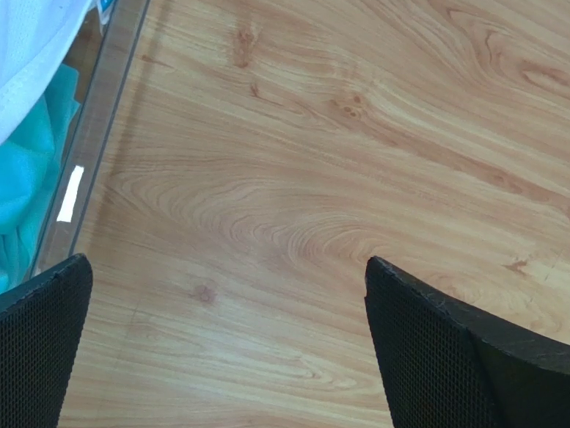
How far is the surface at (279, 210) to the surface at (209, 337)? Give it in inches.
3.9

How far is the surface at (452, 266) to the surface at (139, 277)? Give it in inches.
9.5

How far is the surface at (303, 118) to the surface at (448, 276)? Give it in inches.
6.7

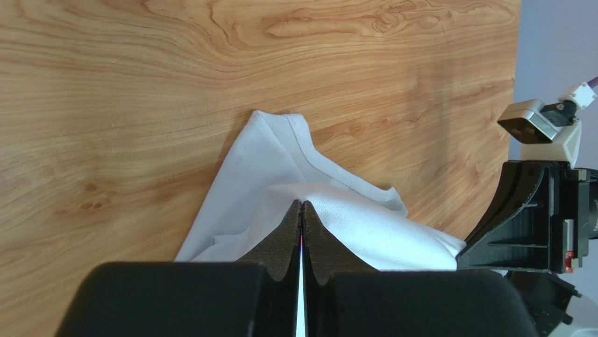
How far is the surface at (95, 65) to the surface at (105, 76)? Give it in inches.
0.3

How far is the surface at (140, 16) to the surface at (554, 70)? Give it in inches.
27.6

How far is the surface at (487, 22) to the surface at (37, 260)? Give it in inches.
23.2

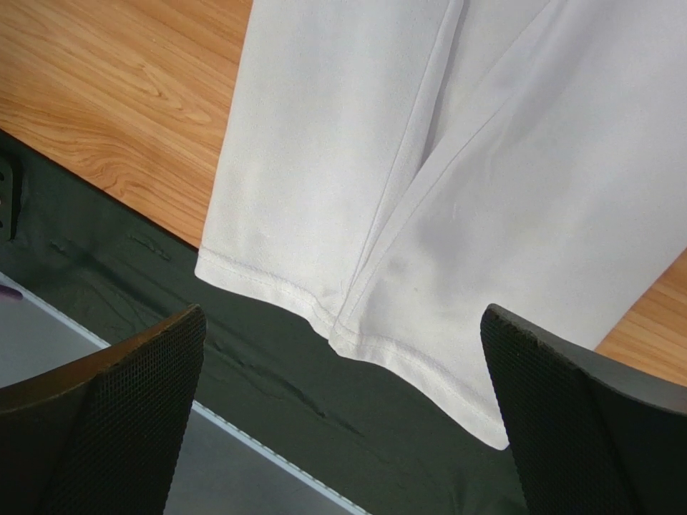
How far is the surface at (359, 345) to the surface at (445, 99)? Give it in inches.
5.8

How far is the surface at (479, 167) to the surface at (444, 87)? Give it in inches.
1.6

How far is the surface at (545, 59) to the surface at (328, 27)? Give it in inches.
3.9

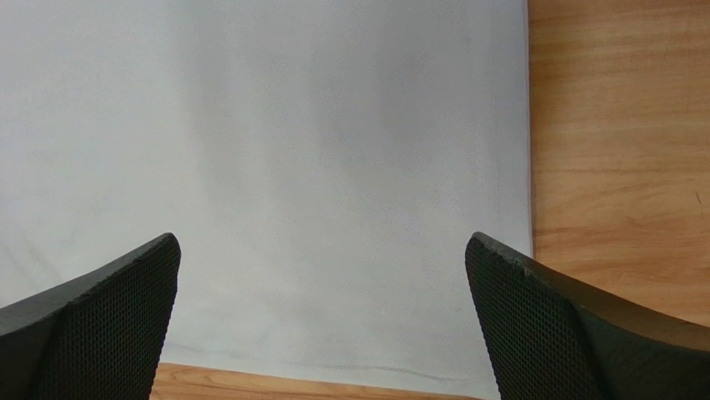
How far is the surface at (172, 204) to the surface at (50, 91)? Give it in inches.
3.2

How far is the surface at (323, 313) to the surface at (59, 72)? Give it in inches.
6.9

How far is the surface at (39, 129) to the surface at (126, 50)? Give it in inches.
2.9

